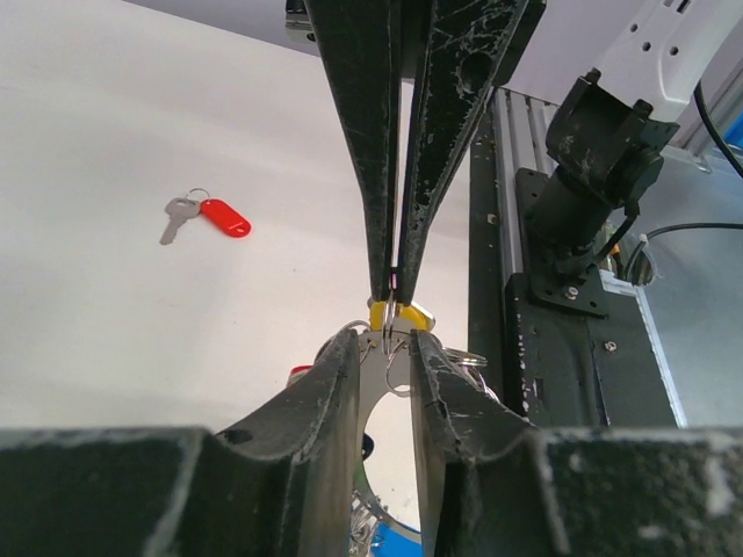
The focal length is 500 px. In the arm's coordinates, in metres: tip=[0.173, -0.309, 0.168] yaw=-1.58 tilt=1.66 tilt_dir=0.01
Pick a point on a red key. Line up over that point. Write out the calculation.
Red key: at (221, 214)
Where the gripper would land: (318, 528)
Gap right in the picture ≈ -0.101 m
Gap up in the picture ≈ 0.227 m
Picture right, in the arm's axes = (cos(yaw), sin(yaw)) = (cos(-1.58), sin(-1.58)) = (-0.009, -1.000)
Picture up, in the arm's axes = (-sin(yaw), cos(yaw)) = (1.000, -0.009)
Move = gap right · picture right + gap up · picture up = -0.101 · (-0.009, -1.000) + 0.227 · (1.000, -0.009) = (0.228, 0.099) m
Goal = tip + move = (0.173, -0.309) + (0.228, 0.099) = (0.401, -0.210) m
Distance to move = √(0.228² + 0.099²) = 0.249 m
Already lined up (within 0.02 m)? 0.249 ≥ 0.02, so no
